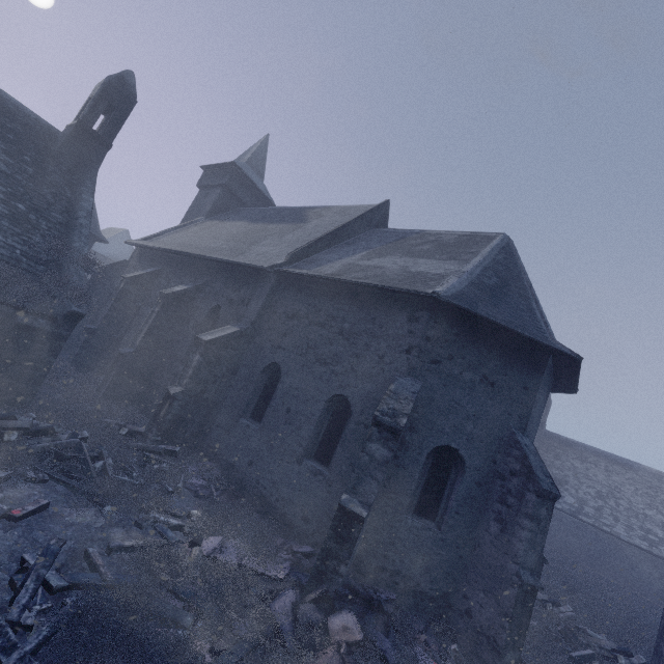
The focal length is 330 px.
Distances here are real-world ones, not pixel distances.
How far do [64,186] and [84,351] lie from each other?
7.32m

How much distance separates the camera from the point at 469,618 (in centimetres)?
725

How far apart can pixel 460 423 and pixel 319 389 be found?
3849 millimetres

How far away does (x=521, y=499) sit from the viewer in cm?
743

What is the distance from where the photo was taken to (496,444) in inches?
325

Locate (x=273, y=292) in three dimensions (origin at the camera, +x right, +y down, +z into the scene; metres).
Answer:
(-2.14, -1.46, 12.13)

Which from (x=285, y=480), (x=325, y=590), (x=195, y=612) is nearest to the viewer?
(x=195, y=612)

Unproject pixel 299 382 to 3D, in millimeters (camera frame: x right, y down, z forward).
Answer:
(-991, 1526, 10070)

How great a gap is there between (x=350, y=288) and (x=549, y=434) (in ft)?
109

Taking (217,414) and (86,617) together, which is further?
(217,414)

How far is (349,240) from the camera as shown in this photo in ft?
47.9

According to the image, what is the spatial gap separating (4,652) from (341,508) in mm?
4914

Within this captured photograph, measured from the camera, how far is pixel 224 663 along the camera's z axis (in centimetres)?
437

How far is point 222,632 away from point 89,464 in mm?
4917

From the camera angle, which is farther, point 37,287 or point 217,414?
point 217,414

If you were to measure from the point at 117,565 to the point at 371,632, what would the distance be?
180 inches

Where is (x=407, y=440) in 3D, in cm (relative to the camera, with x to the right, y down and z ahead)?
(184, 265, 812)

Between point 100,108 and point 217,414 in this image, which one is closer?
point 217,414

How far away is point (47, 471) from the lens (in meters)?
7.05

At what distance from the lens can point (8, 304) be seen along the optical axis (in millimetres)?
8609

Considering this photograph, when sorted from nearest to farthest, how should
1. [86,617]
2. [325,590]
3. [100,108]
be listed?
[86,617] < [325,590] < [100,108]

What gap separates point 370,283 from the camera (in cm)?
918

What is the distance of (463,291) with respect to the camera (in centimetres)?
901
